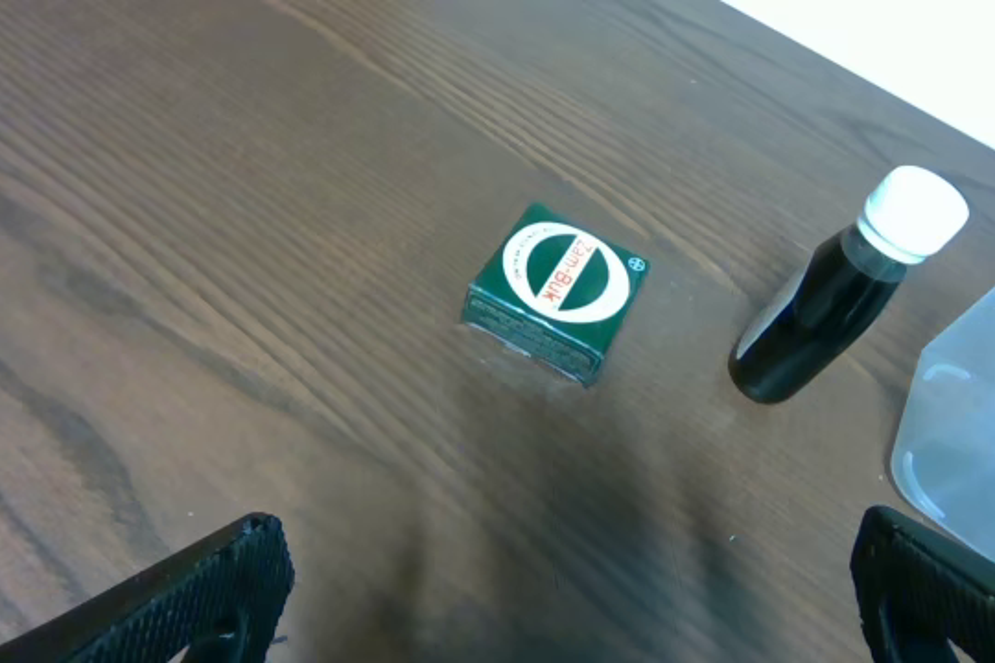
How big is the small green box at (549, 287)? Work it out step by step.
True size ≈ 6.0 cm
Endpoints: (492, 258), (620, 324)
Size in the image = √((620 - 492)² + (324 - 258)²) = 144 px
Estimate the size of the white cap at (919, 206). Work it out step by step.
True size ≈ 3.3 cm
Endpoints: (881, 250), (943, 179)
Size in the image = √((943 - 881)² + (250 - 179)²) = 94 px
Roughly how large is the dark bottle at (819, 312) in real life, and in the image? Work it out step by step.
True size ≈ 11.6 cm
Endpoints: (744, 393), (943, 180)
Size in the image = √((943 - 744)² + (393 - 180)²) = 291 px
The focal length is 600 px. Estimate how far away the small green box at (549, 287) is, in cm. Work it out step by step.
Distance from the camera = focal length × true size / size in the image = 600 × 6.0 / 144 = 25.0 cm
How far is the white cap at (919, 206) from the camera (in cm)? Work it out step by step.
Distance from the camera = focal length × true size / size in the image = 600 × 3.3 / 94 = 21.1 cm
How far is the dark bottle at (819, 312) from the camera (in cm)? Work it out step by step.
Distance from the camera = focal length × true size / size in the image = 600 × 11.6 / 291 = 23.9 cm
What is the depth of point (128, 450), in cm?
19.5
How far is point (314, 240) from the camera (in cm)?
26.5
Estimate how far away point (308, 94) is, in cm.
32.3
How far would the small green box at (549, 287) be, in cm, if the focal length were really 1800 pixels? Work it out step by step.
Distance from the camera = focal length × true size / size in the image = 1800 × 6.0 / 144 = 75.0 cm
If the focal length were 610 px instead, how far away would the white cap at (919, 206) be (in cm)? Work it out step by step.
Distance from the camera = focal length × true size / size in the image = 610 × 3.3 / 94 = 21.4 cm
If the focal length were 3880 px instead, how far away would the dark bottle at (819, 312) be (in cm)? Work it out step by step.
Distance from the camera = focal length × true size / size in the image = 3880 × 11.6 / 291 = 154.7 cm
